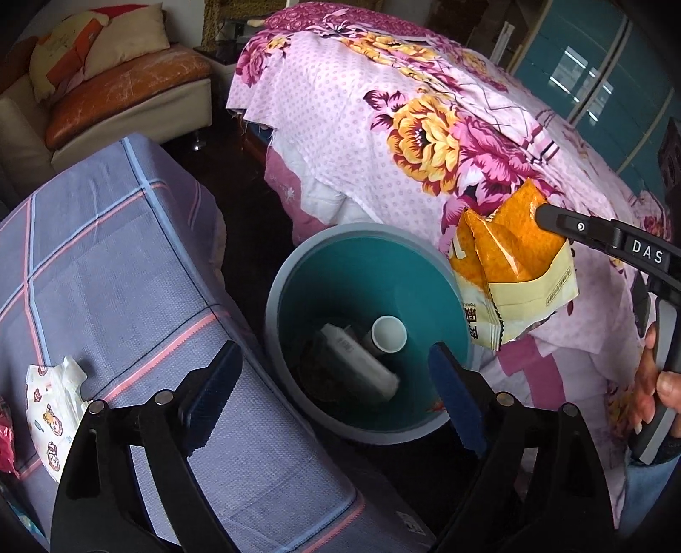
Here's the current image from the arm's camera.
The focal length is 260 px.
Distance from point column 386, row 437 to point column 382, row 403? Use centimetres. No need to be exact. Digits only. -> 15
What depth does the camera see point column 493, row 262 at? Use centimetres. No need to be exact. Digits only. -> 12
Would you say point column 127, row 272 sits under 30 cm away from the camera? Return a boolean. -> True
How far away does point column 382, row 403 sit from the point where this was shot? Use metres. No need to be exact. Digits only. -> 0.33
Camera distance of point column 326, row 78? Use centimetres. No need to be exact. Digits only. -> 30
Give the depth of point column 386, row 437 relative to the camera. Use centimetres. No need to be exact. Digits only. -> 19
